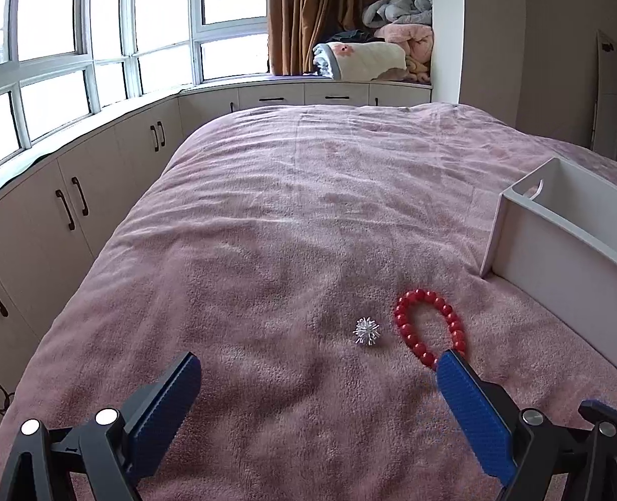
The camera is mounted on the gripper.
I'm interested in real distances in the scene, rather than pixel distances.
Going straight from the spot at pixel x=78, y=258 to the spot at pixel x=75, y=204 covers 161 mm.
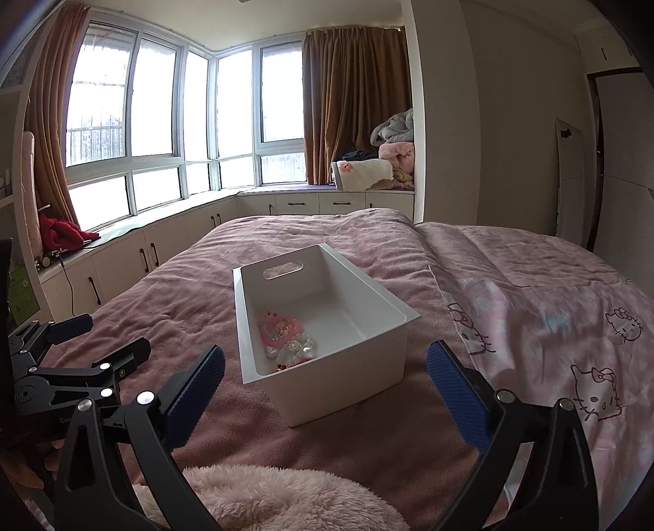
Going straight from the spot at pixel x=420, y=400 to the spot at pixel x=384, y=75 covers 2528 mm.
